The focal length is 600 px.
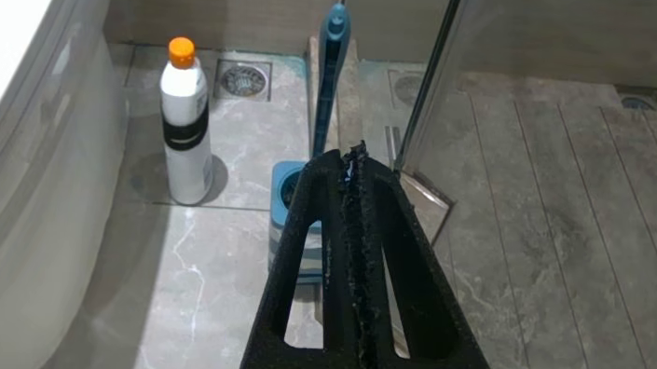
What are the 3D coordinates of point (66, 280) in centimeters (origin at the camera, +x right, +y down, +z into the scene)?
(-32.6, 11.8, 71.8)

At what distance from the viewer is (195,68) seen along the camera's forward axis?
0.697 meters

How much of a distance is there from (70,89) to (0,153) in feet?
0.404

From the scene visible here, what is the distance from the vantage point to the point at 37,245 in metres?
0.616

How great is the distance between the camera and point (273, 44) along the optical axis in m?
1.013

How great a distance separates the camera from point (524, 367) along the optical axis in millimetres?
722

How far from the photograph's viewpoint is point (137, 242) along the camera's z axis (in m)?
0.799

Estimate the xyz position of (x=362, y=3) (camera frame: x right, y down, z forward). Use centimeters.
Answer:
(4.9, -27.7, 92.6)

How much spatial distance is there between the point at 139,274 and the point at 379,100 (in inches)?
18.06

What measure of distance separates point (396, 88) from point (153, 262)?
47.8 cm

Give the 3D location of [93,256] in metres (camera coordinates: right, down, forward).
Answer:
(-0.314, 0.095, 0.774)

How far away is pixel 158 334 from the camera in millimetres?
724

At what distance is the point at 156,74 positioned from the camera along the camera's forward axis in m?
0.990

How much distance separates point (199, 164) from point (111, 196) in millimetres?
151

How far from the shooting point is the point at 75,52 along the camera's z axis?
0.506 metres

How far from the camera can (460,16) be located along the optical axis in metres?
0.405
